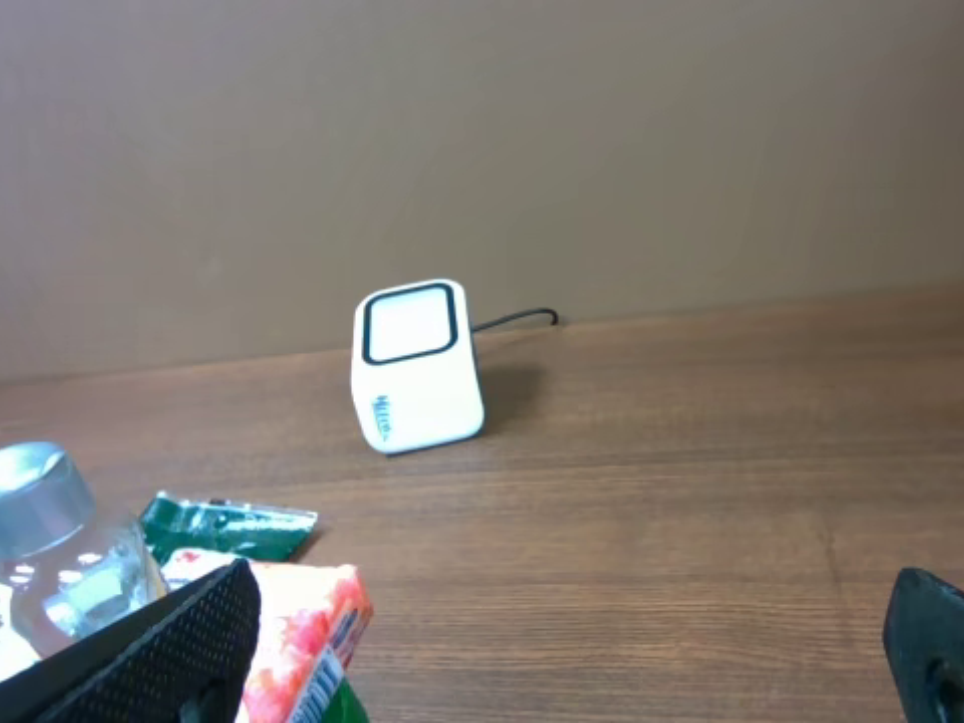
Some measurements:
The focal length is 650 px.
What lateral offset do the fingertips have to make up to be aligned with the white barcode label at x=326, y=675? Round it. 7 cm left.
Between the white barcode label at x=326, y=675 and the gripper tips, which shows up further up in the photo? The gripper tips.
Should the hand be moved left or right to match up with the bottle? Left.
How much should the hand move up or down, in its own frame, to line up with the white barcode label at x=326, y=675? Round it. 9 cm down.
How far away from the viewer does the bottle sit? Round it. Roughly 21 cm.
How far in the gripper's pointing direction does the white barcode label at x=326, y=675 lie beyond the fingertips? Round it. Roughly 6 cm.
